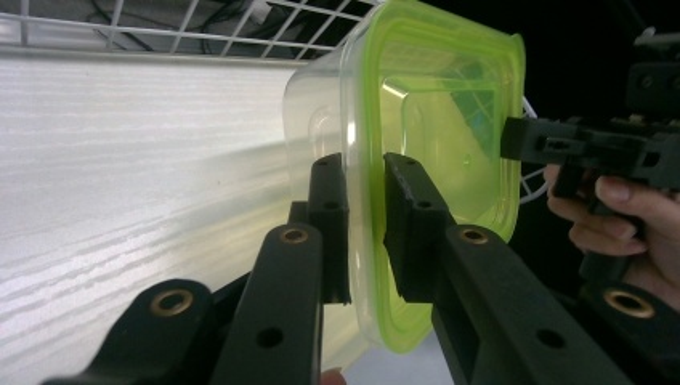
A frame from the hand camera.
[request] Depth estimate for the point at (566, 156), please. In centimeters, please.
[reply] 20.5 centimeters
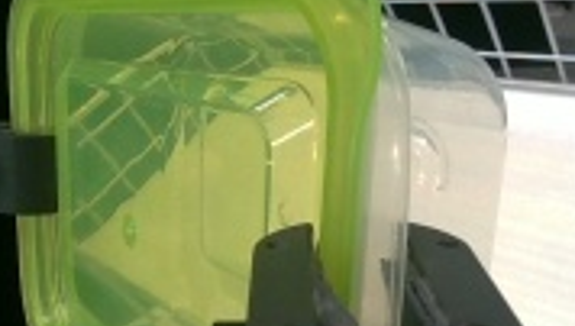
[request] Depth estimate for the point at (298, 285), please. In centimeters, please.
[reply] 8.8 centimeters
